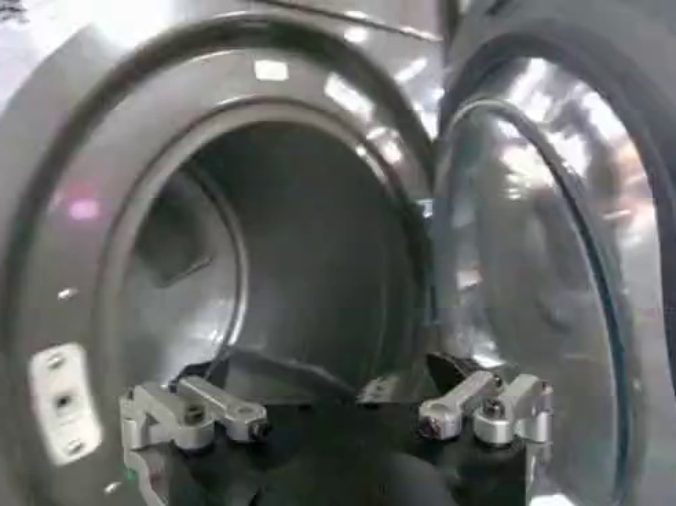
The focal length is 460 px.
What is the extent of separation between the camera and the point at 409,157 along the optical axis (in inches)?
22.99

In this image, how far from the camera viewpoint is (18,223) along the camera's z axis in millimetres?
359

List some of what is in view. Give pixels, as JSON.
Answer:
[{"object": "drum", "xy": [271, 260]}, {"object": "door", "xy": [558, 277]}]

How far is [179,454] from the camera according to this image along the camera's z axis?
137mm

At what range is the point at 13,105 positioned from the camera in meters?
0.344

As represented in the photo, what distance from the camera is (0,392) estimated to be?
1.174ft

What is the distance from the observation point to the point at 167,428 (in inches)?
5.62

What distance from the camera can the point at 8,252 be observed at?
0.355m

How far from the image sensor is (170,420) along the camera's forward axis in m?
0.142
